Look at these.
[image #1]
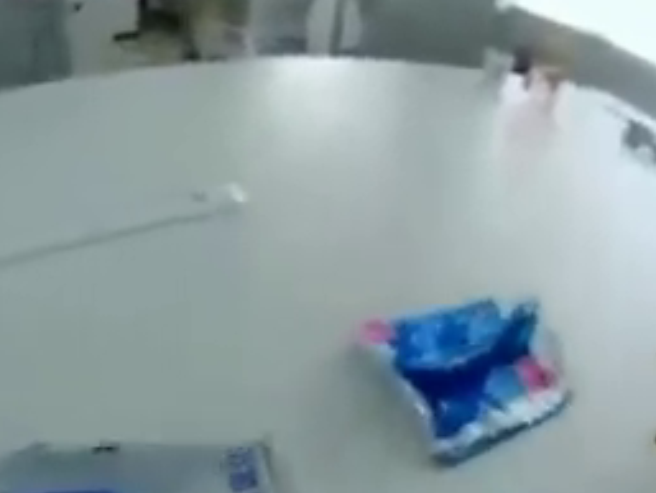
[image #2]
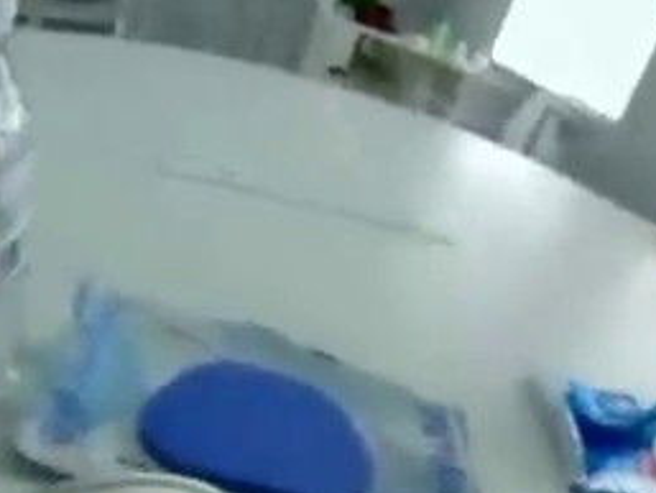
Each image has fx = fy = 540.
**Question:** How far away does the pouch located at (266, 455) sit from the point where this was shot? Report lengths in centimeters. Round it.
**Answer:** 22 cm

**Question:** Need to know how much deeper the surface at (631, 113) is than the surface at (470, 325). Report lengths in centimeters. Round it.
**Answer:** 232 cm

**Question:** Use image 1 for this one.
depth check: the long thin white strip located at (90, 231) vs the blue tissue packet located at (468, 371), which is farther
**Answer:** the long thin white strip

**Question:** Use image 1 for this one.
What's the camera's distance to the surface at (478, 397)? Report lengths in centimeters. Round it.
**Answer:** 32 cm

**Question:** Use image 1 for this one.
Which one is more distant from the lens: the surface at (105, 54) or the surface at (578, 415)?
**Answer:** the surface at (105, 54)

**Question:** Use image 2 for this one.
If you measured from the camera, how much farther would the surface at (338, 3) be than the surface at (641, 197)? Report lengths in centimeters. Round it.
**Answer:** 86 cm

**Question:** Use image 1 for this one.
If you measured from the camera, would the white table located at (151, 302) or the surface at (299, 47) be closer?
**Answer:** the white table located at (151, 302)

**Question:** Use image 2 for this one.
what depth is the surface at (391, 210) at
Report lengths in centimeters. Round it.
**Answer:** 56 cm

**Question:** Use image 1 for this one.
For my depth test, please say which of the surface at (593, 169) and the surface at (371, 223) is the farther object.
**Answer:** the surface at (593, 169)

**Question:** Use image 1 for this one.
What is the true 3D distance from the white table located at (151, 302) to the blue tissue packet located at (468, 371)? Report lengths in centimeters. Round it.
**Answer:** 22 cm

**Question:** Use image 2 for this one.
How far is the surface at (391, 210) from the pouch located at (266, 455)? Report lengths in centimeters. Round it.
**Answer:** 37 cm

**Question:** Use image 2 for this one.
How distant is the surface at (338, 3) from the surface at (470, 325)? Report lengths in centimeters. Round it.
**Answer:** 348 cm

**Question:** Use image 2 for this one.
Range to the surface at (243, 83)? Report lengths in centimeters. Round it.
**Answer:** 84 cm

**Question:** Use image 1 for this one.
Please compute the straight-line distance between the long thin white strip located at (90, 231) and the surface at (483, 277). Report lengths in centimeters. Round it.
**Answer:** 34 cm

